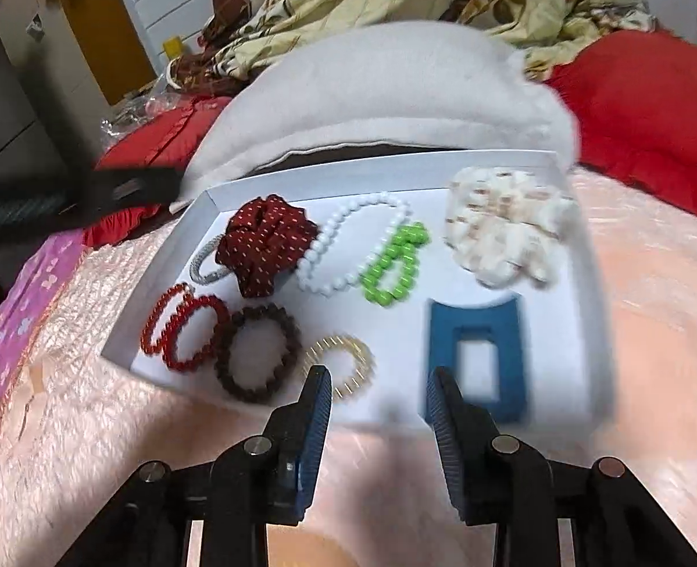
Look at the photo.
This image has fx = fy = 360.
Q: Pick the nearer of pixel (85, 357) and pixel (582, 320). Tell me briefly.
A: Looks like pixel (582, 320).
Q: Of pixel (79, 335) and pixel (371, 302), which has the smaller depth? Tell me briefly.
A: Pixel (371, 302) is the nearer one.
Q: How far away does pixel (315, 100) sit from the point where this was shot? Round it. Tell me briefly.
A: Estimated at 0.29 m.
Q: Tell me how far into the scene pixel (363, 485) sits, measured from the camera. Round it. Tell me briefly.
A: Looks like 0.15 m.
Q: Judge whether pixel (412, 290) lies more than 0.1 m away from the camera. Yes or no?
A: Yes
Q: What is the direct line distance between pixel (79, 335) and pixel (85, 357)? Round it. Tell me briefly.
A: That's roughly 0.05 m.
